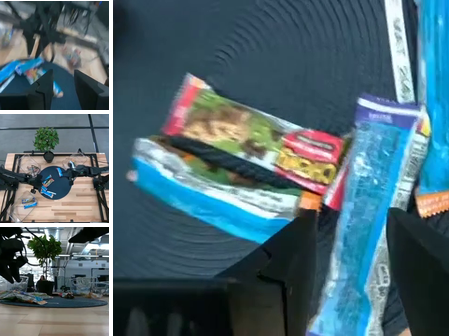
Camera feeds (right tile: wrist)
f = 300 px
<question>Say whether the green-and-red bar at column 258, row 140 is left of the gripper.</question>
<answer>yes</answer>
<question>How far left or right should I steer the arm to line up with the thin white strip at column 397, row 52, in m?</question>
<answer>0.032 m right</answer>
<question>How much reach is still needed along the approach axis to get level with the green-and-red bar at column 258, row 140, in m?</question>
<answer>0.070 m</answer>
